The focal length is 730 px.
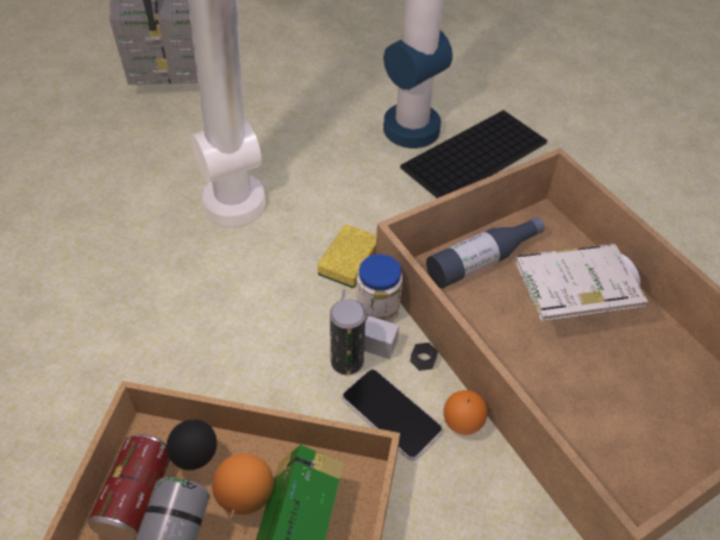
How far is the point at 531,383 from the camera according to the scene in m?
1.141

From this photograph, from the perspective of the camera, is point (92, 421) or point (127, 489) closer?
point (127, 489)

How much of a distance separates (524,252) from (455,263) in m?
0.168

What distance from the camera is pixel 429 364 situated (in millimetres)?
1145

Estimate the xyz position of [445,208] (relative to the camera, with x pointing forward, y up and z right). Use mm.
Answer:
(1249, 106, 149)

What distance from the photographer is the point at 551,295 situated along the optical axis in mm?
1145

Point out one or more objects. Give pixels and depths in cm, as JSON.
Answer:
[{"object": "ball", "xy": [192, 444], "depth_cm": 97.1}, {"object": "can", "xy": [129, 488], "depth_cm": 95.1}, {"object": "bottle", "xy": [479, 252], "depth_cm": 124.1}, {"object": "book", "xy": [580, 282], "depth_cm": 116.6}]

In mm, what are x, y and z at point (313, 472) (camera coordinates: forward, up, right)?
(955, -262, -59)

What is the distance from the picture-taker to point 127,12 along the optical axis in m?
1.377

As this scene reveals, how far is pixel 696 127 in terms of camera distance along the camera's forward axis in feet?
5.143

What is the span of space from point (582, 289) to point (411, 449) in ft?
1.233

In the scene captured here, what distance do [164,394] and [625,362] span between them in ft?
2.349

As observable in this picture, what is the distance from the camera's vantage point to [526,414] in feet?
3.256

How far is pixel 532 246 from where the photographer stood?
1.327 meters

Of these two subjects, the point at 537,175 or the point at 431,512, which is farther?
the point at 537,175

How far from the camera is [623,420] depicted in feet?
3.613

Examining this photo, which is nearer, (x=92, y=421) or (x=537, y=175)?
(x=92, y=421)

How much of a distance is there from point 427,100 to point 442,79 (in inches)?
9.73
